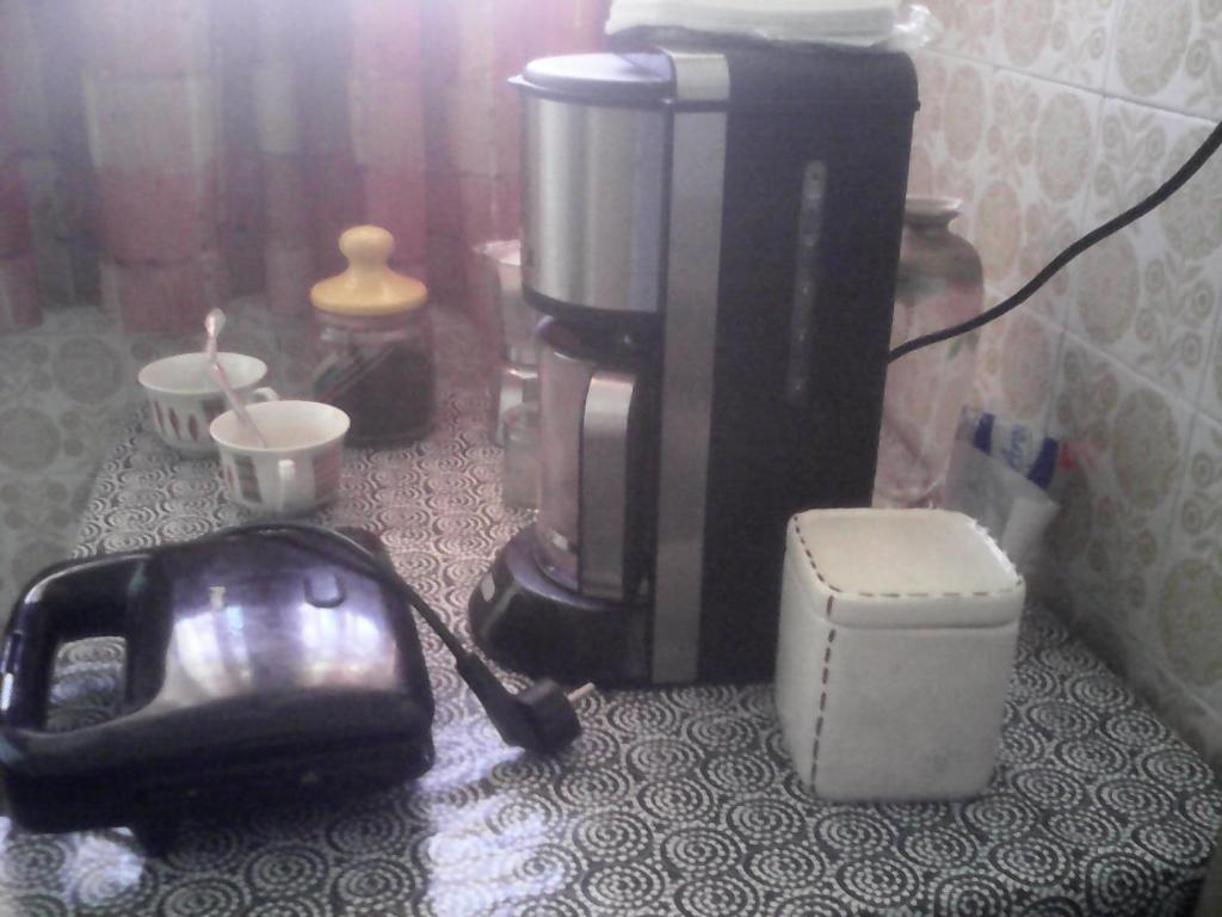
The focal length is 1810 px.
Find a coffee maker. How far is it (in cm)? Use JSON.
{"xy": [698, 346], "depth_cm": 92.6}
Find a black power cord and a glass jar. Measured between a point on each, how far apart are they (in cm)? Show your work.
Black power cord: at (503, 706), depth: about 93.5 cm
Glass jar: at (930, 368), depth: about 115.4 cm
Offset in the image plane: about 31.9 cm
Depth offset = 115.4 - 93.5 = 21.9 cm
Straight-line distance = sqrt(offset in the image plane^2 + depth offset^2) = sqrt(31.9^2 + 21.9^2) = 38.7 cm
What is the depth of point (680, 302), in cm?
91.7
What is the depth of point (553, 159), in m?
0.929
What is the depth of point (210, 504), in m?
1.191
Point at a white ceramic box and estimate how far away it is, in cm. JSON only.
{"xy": [894, 652], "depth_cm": 87.2}
